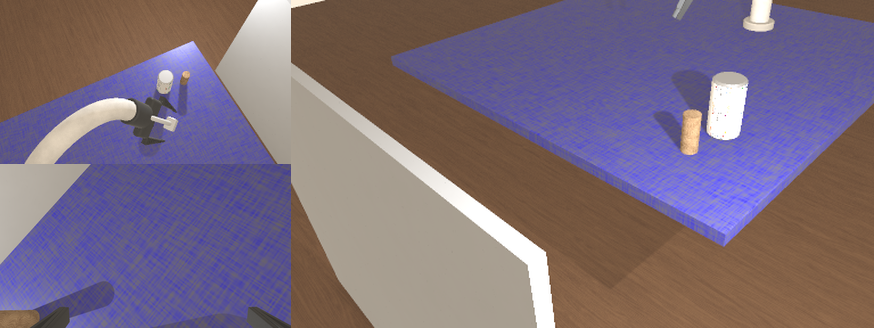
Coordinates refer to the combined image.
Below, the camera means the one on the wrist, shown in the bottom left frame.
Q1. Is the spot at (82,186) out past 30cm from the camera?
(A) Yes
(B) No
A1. (A) Yes

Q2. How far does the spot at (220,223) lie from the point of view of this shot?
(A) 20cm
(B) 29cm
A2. (B) 29cm

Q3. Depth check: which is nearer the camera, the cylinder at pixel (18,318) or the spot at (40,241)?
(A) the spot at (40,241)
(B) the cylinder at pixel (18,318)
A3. (B) the cylinder at pixel (18,318)

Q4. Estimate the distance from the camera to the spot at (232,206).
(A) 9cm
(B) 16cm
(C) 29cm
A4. (C) 29cm

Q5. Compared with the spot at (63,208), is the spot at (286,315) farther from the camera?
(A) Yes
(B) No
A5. (B) No

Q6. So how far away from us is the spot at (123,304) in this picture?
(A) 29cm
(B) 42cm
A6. (A) 29cm

